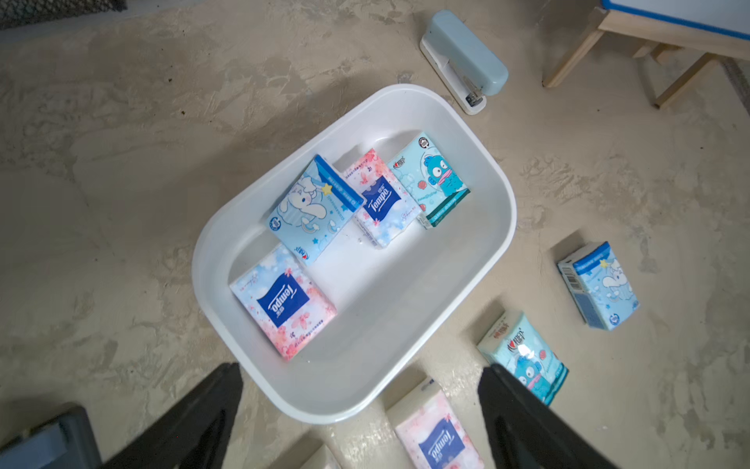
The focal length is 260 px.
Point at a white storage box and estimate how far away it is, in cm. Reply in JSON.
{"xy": [394, 290], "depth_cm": 25.6}
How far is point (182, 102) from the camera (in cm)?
24.9
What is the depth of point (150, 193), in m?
0.232
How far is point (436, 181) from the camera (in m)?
0.254
